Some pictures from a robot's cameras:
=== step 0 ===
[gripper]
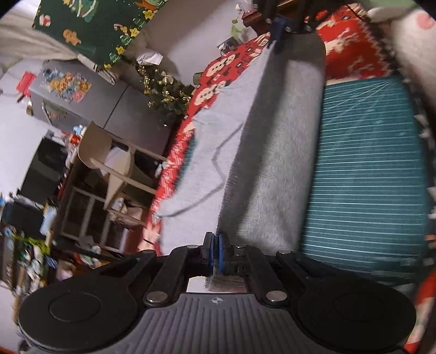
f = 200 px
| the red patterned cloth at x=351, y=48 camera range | 23 cm |
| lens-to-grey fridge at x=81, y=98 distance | 122 cm |
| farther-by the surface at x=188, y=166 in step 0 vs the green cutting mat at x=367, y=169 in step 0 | 25 cm |
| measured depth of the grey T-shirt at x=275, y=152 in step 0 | 20 cm |
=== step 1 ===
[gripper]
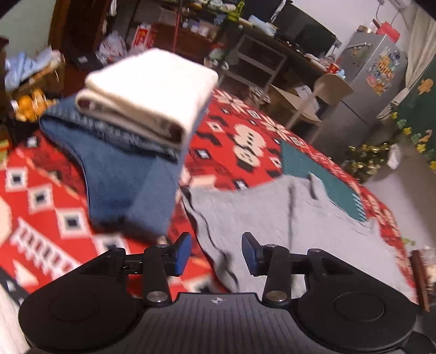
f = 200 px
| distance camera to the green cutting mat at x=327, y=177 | 44 cm |
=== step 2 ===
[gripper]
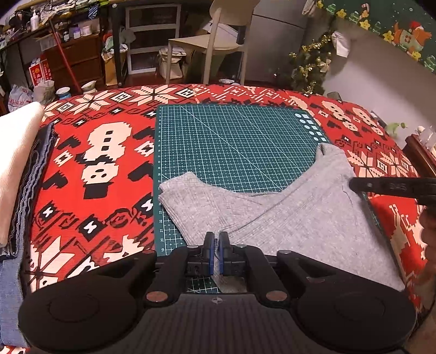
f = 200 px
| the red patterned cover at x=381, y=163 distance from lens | 32 cm |
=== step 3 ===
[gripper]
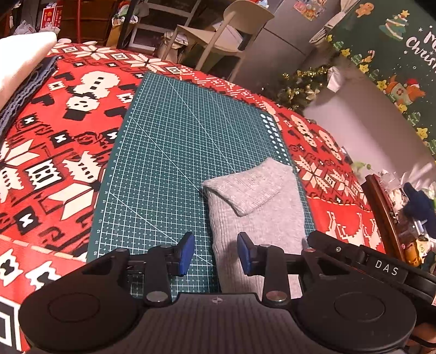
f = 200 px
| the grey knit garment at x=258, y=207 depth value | 20 cm |
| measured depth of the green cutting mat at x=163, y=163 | 23 cm |
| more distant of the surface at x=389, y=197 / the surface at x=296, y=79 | the surface at x=296, y=79 |
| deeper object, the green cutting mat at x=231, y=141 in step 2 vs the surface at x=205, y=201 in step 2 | the green cutting mat at x=231, y=141 in step 2 |
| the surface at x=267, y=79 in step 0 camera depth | 21 cm |
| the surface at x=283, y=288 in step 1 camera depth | 6 cm |
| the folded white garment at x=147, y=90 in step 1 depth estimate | 19 cm |
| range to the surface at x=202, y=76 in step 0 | 62 cm |
